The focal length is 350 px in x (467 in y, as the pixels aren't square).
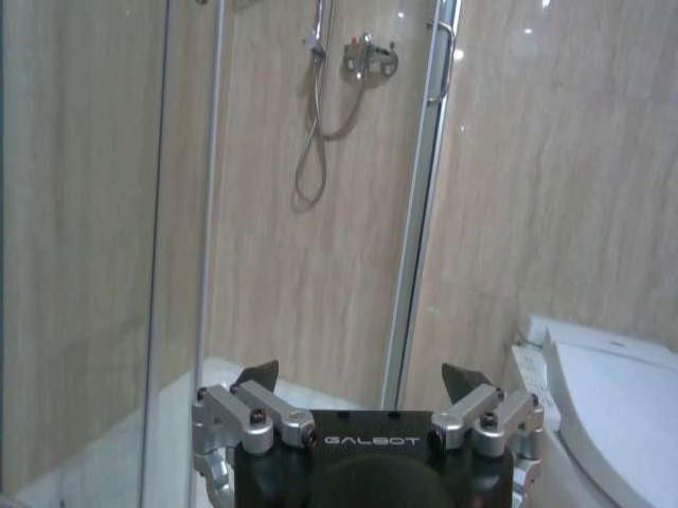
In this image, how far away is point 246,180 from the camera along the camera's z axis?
142.4 centimetres

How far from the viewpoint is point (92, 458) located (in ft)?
2.579

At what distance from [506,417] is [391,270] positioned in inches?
47.18

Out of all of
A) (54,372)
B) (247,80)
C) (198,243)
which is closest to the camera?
(198,243)

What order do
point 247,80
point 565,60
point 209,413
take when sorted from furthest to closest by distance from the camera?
point 247,80, point 565,60, point 209,413

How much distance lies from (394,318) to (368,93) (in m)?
0.698

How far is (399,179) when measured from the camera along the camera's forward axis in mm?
1293

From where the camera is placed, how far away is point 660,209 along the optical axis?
1.158m

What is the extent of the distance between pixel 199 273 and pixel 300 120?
82.0 centimetres

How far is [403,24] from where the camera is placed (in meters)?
1.281

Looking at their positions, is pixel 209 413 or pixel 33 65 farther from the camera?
pixel 33 65

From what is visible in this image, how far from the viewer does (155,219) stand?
0.661 metres

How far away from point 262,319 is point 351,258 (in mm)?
428

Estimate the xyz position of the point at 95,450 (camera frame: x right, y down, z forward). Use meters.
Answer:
(-0.567, 0.336, 0.784)

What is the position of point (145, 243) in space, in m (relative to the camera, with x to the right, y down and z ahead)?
(-0.389, -0.016, 0.674)

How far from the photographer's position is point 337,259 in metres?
1.378

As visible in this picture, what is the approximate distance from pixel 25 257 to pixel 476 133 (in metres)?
1.318

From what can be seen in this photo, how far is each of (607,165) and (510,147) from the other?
318mm

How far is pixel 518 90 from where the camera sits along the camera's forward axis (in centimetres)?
122.2

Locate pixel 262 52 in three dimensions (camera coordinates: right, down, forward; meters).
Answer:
(-0.326, -0.606, 1.376)

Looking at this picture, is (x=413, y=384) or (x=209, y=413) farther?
(x=413, y=384)

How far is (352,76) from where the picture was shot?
4.345 feet
